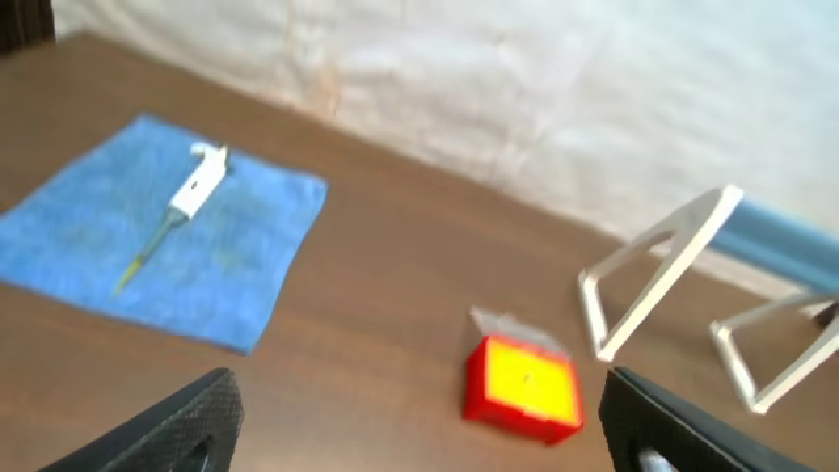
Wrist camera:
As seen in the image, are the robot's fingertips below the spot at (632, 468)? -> No.
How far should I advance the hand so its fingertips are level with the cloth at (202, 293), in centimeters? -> Something like 30.9 centimeters.
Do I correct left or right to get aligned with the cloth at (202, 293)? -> The cloth at (202, 293)? left.
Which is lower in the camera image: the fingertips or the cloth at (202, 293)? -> In the camera image, the fingertips appear lower than the cloth at (202, 293).
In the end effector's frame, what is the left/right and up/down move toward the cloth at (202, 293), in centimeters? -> Move the gripper 25.3 centimeters to the left and 19.3 centimeters down.
